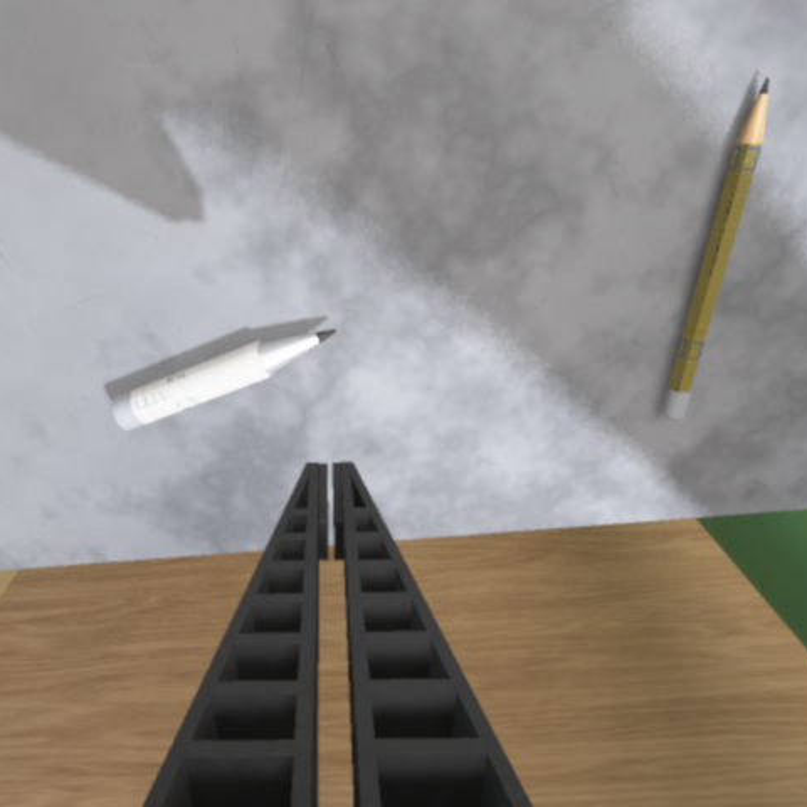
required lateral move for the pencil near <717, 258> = right
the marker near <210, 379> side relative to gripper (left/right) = left
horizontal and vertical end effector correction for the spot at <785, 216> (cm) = 15.8 right, 4.5 up
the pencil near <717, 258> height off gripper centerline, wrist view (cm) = 3.2 up
